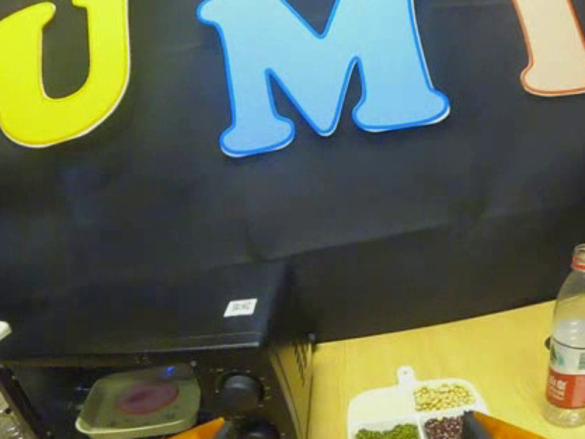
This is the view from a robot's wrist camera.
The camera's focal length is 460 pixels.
1. what depth is the spot at [263, 313] at
~16.2 inches
2. How far off is the spot at [323, 244] from the spot at [424, 111]?
~10.6 inches
3. how far between the spot at [25, 305] and the spot at [415, 69]
~32.1 inches
4. How far apart are the spot at [399, 243] and the spot at [568, 129] in real space, point to point?
~13.6 inches
5. Which of the spot at [25, 305] and the spot at [415, 69] is at the front, depth-wise?
the spot at [415, 69]
6. What depth would a depth sensor at the camera report for the spot at [323, 244]?
~26.3 inches
